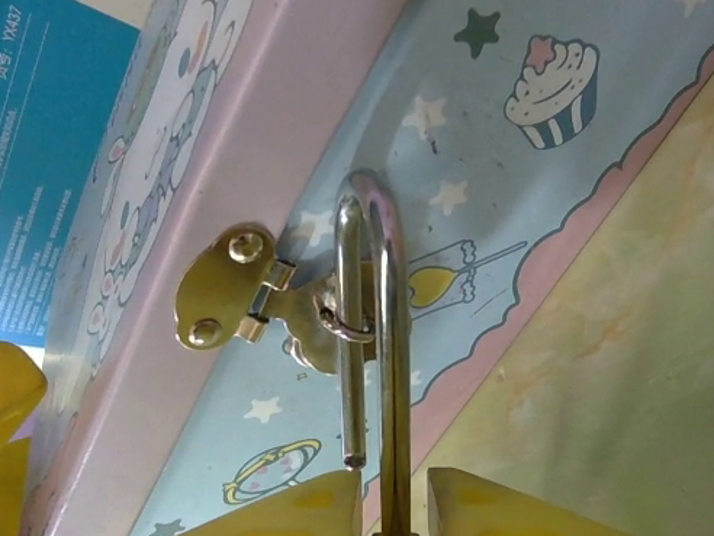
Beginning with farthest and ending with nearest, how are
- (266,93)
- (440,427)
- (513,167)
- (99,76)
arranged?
1. (99,76)
2. (440,427)
3. (513,167)
4. (266,93)

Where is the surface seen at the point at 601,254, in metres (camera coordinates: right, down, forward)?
(0.048, -0.003, 0.107)

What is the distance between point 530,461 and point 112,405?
3.05 inches

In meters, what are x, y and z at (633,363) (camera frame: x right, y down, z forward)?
(0.048, 0.017, 0.096)

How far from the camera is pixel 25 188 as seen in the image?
0.866ft

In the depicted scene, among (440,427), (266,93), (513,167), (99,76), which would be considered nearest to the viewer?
(266,93)

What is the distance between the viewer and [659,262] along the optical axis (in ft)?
0.32

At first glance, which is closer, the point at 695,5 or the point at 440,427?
the point at 695,5

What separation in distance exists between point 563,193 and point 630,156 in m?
0.01

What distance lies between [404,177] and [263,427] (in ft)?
0.19

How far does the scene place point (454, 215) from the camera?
9.6 centimetres

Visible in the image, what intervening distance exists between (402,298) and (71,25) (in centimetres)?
22.0

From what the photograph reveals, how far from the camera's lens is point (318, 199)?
0.08 m

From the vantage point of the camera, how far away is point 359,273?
0.287 feet

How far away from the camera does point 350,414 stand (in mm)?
98

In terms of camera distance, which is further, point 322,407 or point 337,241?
point 322,407

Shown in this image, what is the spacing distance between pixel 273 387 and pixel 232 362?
0.036 feet

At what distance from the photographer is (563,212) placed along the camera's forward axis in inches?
4.11

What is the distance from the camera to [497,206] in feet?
0.32

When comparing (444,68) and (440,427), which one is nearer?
(444,68)

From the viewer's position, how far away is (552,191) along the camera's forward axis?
101 millimetres

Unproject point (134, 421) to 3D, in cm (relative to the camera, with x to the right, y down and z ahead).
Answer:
(-3.9, 2.7, 10.0)

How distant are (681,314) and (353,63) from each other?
0.07 meters
